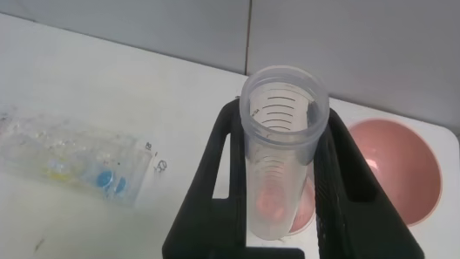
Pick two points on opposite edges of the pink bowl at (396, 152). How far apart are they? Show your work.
Real span ~ 13.7 cm
Edges: (377, 119), (431, 211)
Span in pixels = sqrt((431 - 377)**2 + (211 - 119)**2) = 107 px
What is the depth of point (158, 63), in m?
0.500
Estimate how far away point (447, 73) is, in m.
0.374
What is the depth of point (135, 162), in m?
0.427
